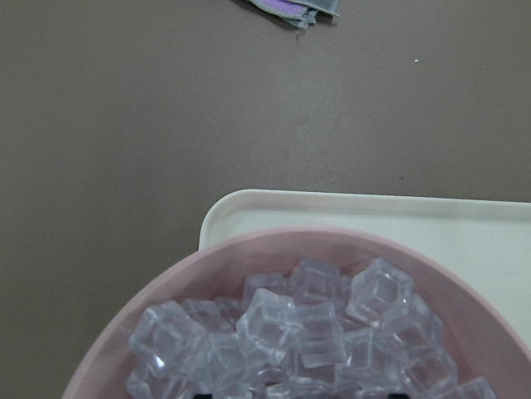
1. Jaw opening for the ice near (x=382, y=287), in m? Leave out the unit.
0.031
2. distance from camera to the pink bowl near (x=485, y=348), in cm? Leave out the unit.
17.3
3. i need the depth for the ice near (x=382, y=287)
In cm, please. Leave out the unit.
17.9
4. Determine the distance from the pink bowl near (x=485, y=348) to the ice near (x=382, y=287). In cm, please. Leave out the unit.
5.3
